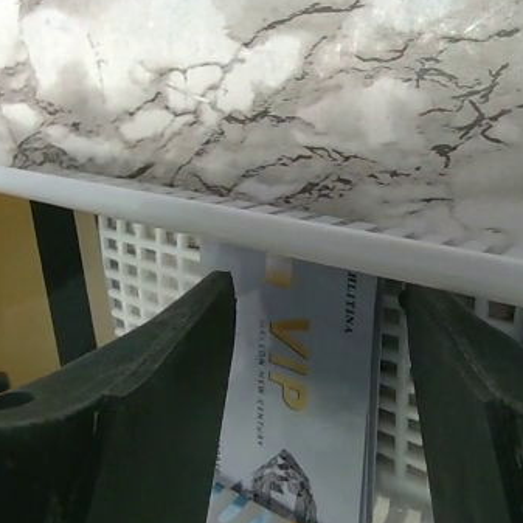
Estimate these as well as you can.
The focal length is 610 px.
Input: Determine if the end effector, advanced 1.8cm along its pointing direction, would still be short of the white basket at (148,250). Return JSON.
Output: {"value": true}
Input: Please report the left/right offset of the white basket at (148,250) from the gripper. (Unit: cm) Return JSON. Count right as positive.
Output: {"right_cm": -5.8}
